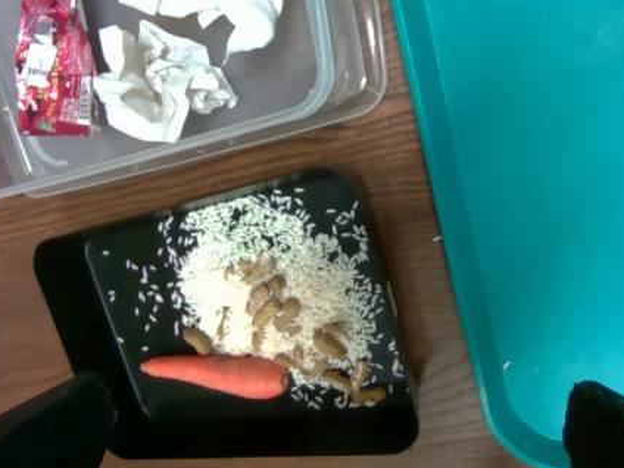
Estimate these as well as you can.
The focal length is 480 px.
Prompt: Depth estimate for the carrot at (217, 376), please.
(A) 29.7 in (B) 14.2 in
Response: B

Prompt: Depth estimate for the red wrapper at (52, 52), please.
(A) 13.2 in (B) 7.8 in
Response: A

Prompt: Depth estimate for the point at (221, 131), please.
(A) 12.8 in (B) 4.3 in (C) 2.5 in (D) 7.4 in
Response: A

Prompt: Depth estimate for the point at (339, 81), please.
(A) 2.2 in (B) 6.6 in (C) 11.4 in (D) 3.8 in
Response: C

